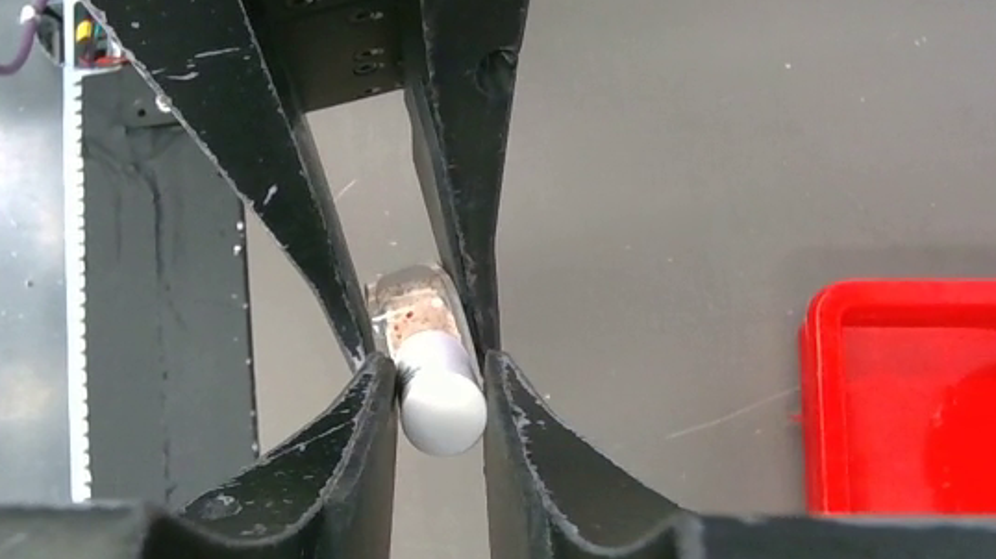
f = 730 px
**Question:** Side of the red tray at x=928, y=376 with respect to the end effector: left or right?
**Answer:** Right.

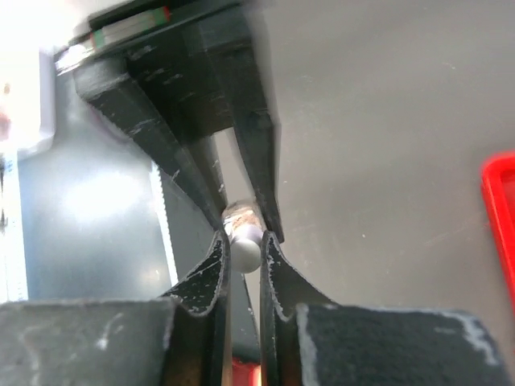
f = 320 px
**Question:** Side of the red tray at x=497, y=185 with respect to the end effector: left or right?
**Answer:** Right.

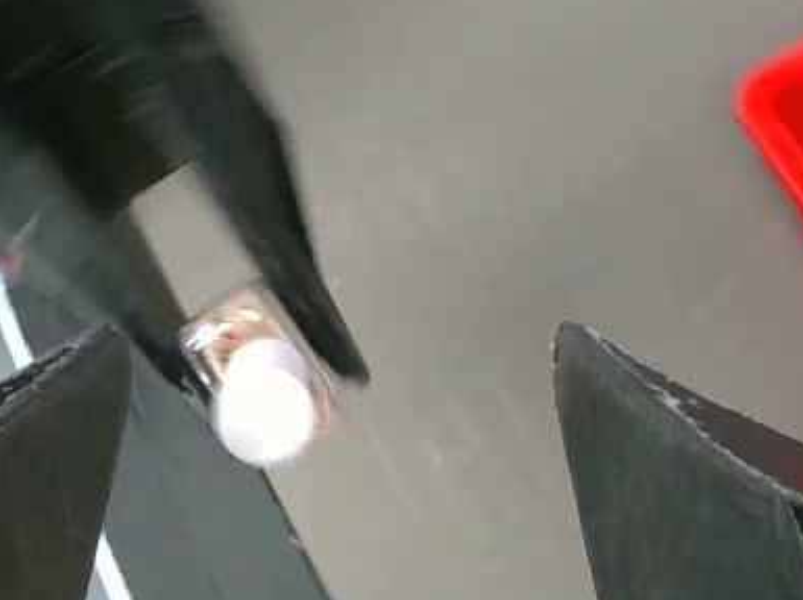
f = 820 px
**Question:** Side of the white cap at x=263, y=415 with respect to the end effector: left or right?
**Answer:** Left.

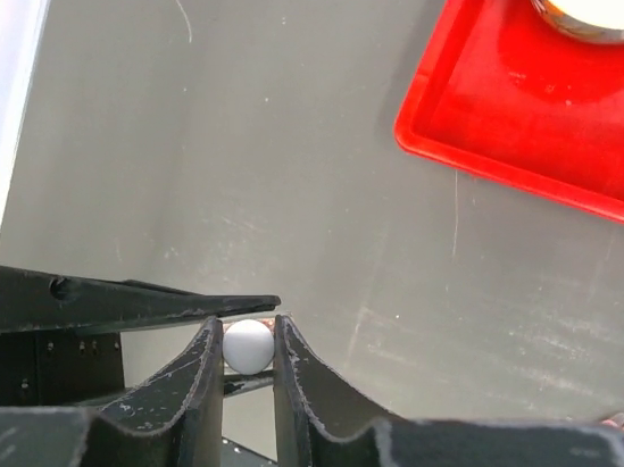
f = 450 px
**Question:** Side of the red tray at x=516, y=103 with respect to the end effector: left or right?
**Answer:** Right.

